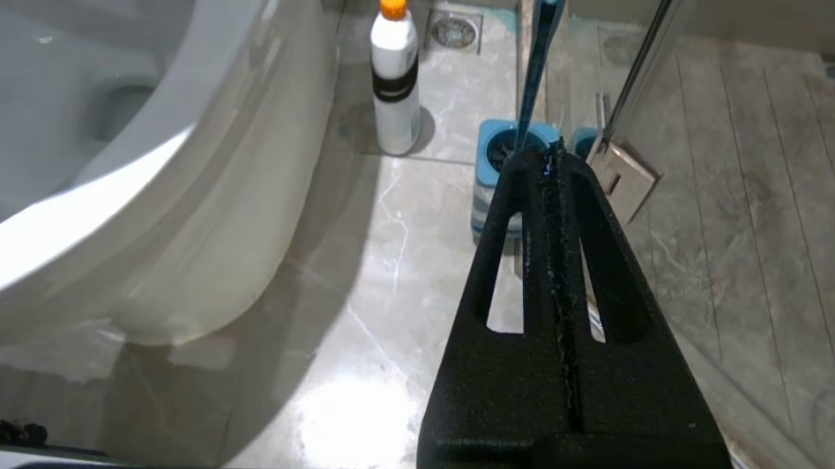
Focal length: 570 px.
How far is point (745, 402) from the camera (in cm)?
70.0
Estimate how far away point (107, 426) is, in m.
0.652
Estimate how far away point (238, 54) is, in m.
0.449
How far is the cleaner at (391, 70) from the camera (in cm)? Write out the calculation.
Real size ≈ 6.2 cm
Opposite edges: (372, 71), (417, 70)
Size in pixels = √((417 - 372)² + (71 - 70)²) = 45 px
Distance = focal length · real size / size in pixels = 570 · 6.2 / 45 = 78.5 cm
